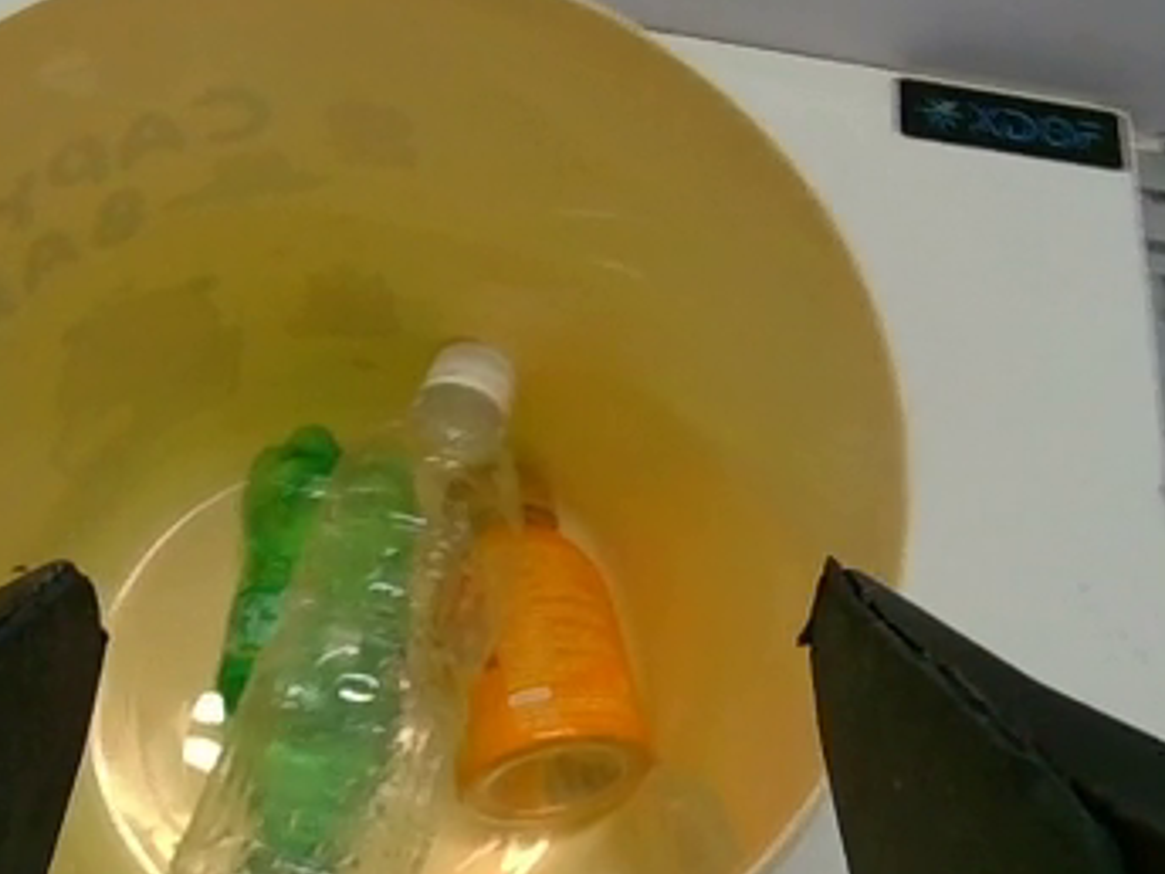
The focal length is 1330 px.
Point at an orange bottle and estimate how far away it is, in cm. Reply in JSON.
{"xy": [557, 736], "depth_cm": 42.1}
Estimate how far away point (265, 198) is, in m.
0.377
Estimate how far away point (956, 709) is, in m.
0.101
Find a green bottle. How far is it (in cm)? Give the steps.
Position in the image: (286, 482)
Opposite edges: (217, 664), (309, 423)
Size in the image = sqrt((309 - 217)^2 + (664 - 423)^2) = 258 px
Real size: about 8.7 cm
Distance = focal length * real size / size in the image = 1330 * 8.7 / 258 = 44.8 cm
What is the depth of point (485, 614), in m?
0.436
